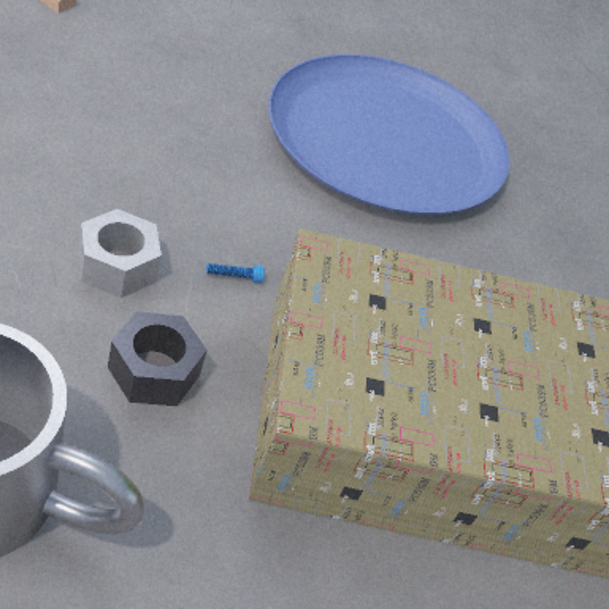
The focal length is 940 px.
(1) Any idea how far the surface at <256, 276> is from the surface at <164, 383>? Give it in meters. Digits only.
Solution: 0.097
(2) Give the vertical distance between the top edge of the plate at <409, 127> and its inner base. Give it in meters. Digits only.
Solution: 0.010
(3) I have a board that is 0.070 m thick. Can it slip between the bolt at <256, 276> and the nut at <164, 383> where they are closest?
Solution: No
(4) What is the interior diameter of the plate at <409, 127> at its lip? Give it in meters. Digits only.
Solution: 0.155
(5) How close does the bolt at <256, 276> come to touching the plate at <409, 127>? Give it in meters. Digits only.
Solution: 0.079
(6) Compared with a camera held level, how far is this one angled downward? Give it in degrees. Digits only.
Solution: 45
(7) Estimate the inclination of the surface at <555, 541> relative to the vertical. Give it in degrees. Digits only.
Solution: 0
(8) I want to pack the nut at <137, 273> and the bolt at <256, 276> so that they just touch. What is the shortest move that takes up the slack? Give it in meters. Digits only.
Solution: 0.027
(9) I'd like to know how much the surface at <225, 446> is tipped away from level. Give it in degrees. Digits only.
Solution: 0
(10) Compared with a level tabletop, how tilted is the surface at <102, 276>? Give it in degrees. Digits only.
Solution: 90
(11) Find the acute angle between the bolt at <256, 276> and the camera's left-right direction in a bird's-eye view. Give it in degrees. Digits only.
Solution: 5
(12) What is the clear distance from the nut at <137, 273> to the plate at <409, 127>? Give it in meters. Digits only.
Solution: 0.113
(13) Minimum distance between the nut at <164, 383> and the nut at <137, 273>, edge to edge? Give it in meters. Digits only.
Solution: 0.026
